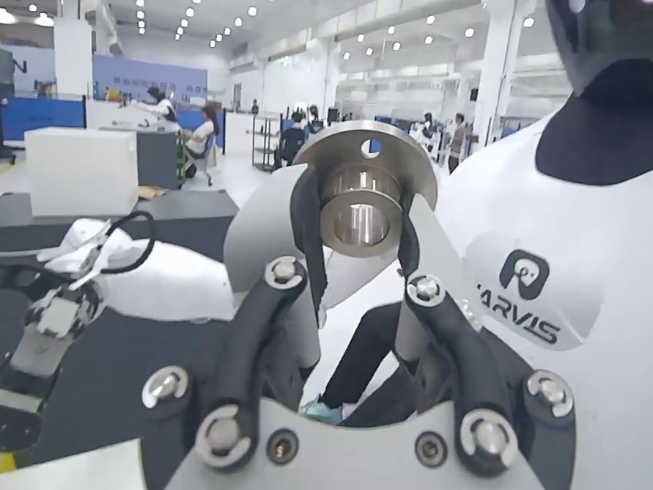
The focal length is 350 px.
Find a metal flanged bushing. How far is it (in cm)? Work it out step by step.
Pixel: (370, 165)
Endpoints: (348, 122), (393, 246)
Span in pixels = √((393 − 348)² + (246 − 122)²) = 132 px
Actual span ≈ 5.1 cm
Depth = focal length × actual span / span in pixels = 350 × 5.1 / 132 = 13.5 cm
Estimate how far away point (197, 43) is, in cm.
703.1
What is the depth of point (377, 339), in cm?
140.8
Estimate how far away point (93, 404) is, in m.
1.106
